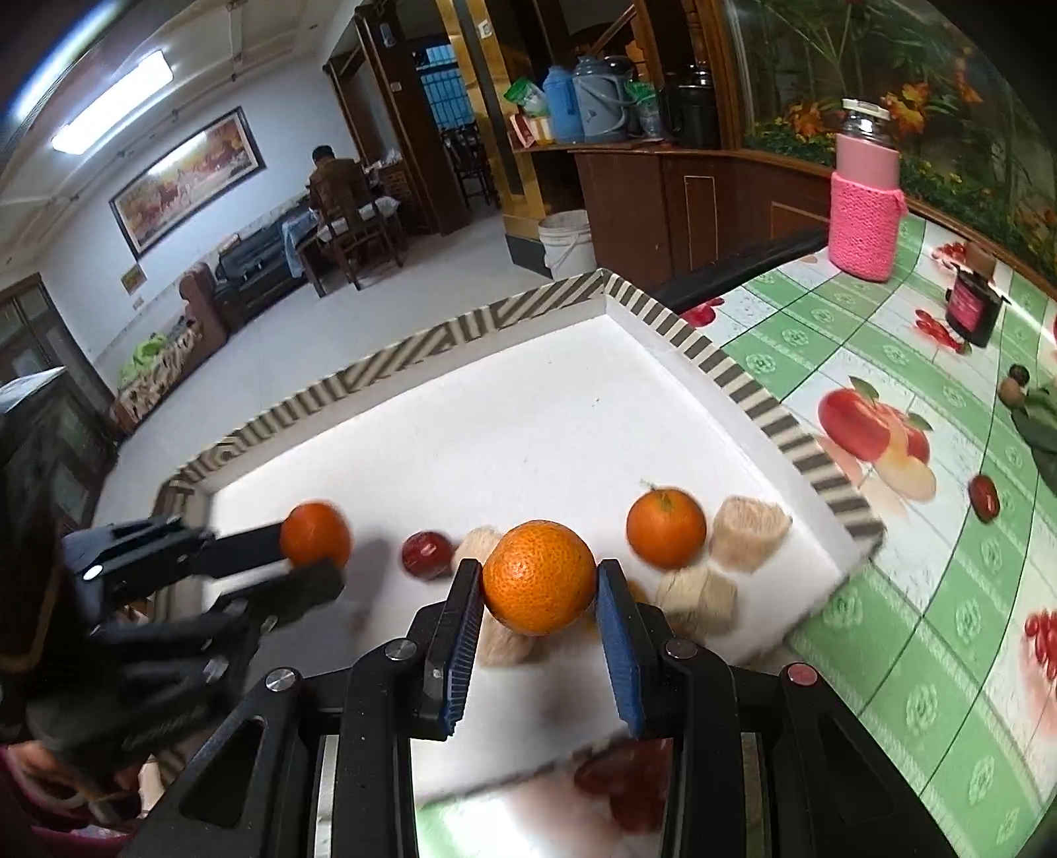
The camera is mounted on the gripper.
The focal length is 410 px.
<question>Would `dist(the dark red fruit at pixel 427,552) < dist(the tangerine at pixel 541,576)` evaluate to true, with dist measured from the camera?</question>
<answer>No</answer>
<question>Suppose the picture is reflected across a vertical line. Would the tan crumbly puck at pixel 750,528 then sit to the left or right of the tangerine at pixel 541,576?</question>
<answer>Left</answer>
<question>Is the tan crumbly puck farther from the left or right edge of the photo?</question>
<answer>Left</answer>
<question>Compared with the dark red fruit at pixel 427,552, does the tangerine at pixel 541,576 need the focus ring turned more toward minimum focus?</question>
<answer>Yes</answer>
